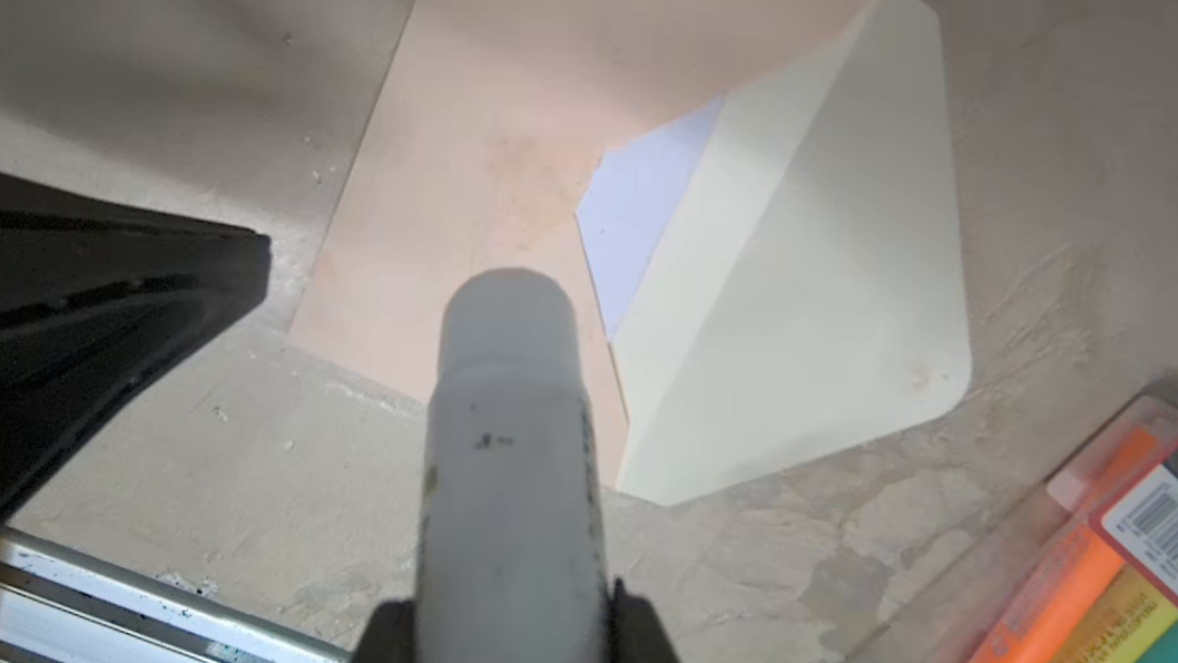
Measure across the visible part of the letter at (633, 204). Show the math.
Actual size ≈ 2.5 cm
Edge pixels: (590, 183), (669, 222)
Size in pixels = √((669 − 590)² + (222 − 183)²) = 88 px
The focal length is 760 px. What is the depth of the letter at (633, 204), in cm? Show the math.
Distance from the camera = focal length × actual size / size in pixels = 760 × 2.5 / 88 = 21.6 cm
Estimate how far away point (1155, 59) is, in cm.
20.2
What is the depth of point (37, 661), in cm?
26.3
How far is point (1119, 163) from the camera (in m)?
0.209
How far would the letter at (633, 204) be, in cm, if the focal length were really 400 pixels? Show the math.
Distance from the camera = focal length × actual size / size in pixels = 400 × 2.5 / 88 = 11.4 cm
